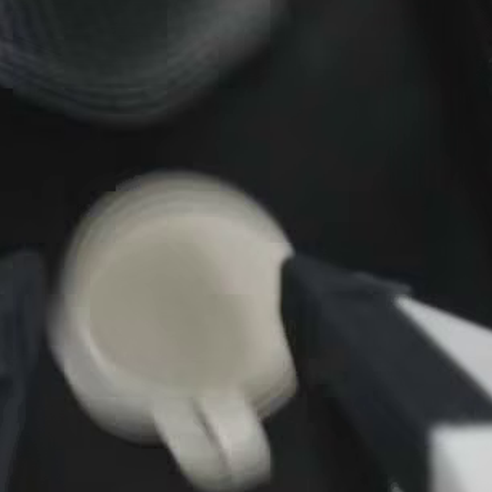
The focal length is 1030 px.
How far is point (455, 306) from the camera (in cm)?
45.8
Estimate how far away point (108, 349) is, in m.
0.41
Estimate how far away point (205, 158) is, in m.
0.45
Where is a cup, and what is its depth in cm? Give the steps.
Position in the image: (168, 307)
Edge pixels: (144, 440), (223, 184)
Apparent size = √((223 - 144)² + (440 - 184)²) = 268 px
Physical size ≈ 11.7 cm
Depth = focal length × physical size / apparent size = 1030 × 11.7 / 268 = 45.0 cm
